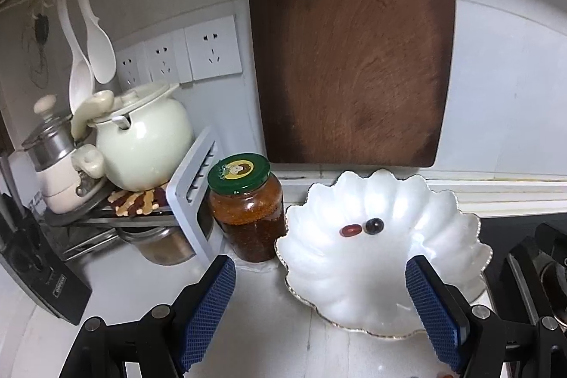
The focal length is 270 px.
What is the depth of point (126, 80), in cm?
35.4
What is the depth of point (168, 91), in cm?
29.7
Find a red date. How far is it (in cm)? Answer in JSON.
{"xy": [350, 230], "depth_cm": 40.2}
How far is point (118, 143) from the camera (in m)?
0.259
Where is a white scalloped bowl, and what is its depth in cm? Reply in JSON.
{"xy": [435, 240], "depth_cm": 38.3}
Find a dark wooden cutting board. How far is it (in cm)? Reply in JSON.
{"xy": [349, 38], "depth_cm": 29.7}
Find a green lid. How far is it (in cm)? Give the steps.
Position in the image: (240, 174)
Edge pixels: (208, 182), (270, 165)
Size in pixels = √((270 - 208)² + (182 - 165)²) = 64 px
Real size ≈ 8.1 cm
Depth = focal length × real size / size in pixels = 270 × 8.1 / 64 = 34.2 cm
